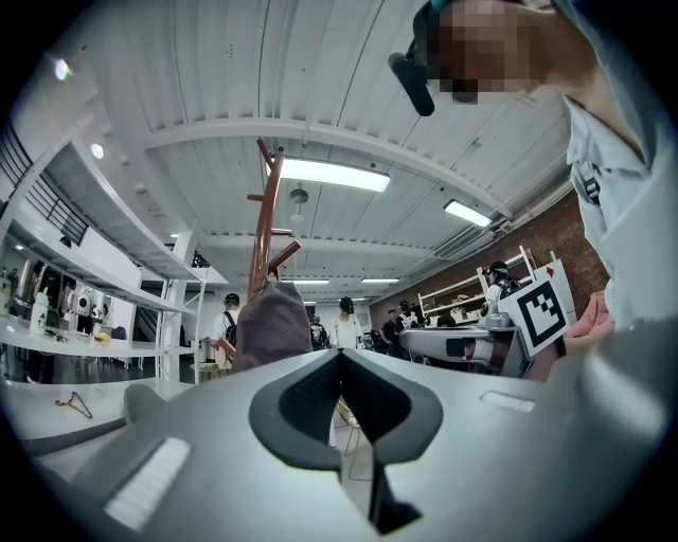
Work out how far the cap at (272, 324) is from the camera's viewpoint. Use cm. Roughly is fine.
21 cm
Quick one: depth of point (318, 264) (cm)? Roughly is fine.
401 cm
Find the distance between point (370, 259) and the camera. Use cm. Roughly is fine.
404 cm
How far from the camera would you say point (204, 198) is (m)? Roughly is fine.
1.76 m
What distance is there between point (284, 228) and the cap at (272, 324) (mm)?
2726 mm
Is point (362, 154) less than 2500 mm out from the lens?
Yes
